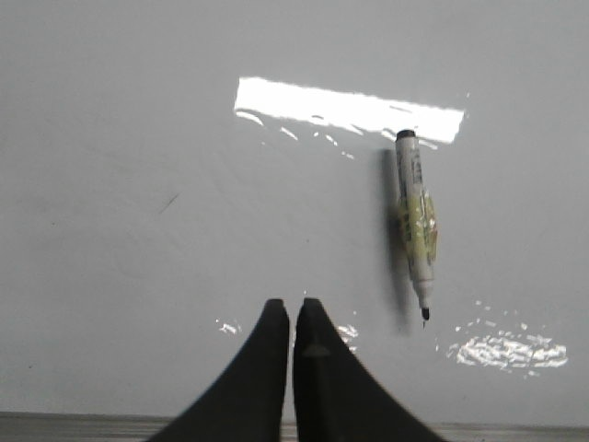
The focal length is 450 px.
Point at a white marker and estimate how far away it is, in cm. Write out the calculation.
Location: (416, 207)
Endpoints: (407, 129), (428, 317)
Size in the image = √((428 - 407)² + (317 - 129)²) = 189 px
Physical size ≈ 12.6 cm
Depth = focal length × physical size / size in the image = 450 × 12.6 / 189 = 30.0 cm
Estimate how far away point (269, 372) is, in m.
0.079
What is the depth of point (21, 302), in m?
0.261
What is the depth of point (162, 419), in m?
0.266
